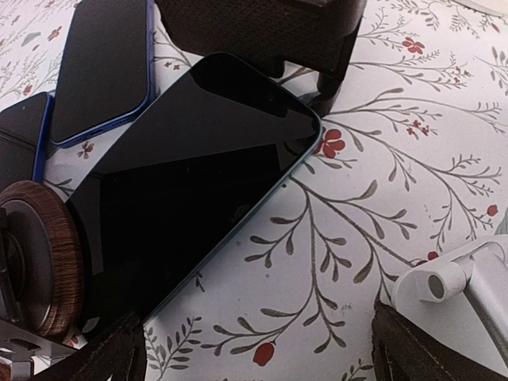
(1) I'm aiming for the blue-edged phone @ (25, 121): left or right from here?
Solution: Left
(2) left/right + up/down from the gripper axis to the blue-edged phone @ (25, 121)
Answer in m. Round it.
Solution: Left 0.15 meters; up 0.07 meters
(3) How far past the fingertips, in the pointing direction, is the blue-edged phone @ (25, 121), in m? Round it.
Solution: 0.07 meters
